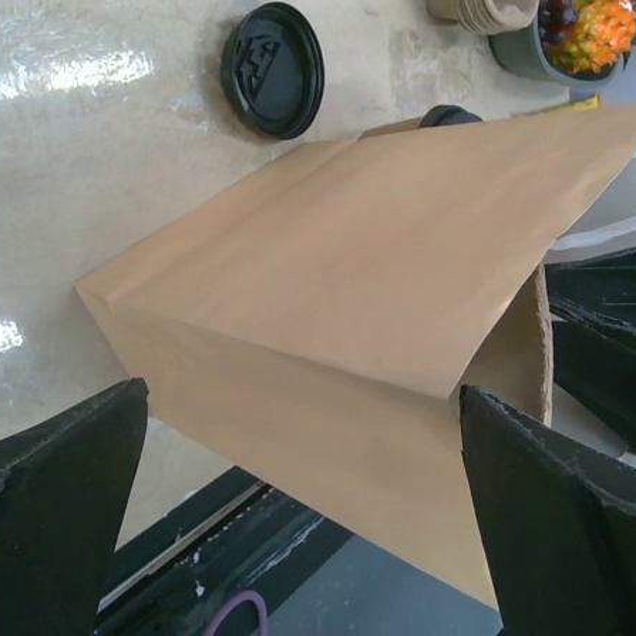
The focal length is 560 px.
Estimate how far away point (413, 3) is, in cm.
51.3
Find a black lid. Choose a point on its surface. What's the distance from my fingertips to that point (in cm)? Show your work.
Where the fingertips would meet: pixel (299, 390), depth ≈ 14.8 cm
Black lid: pixel (272, 67), depth ≈ 40.0 cm
Ahead = object depth - fingertip depth = 40.0 - 14.8 = 25.2 cm
Right of the fingertips ≈ -3.4 cm
Down from the fingertips ≈ -19.2 cm
Total distance = √(ahead² + right² + down²) = √(25.2² + (-3.4)² + (-19.2)²) = 31.9 cm
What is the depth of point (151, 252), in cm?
33.1
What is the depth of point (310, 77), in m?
0.41
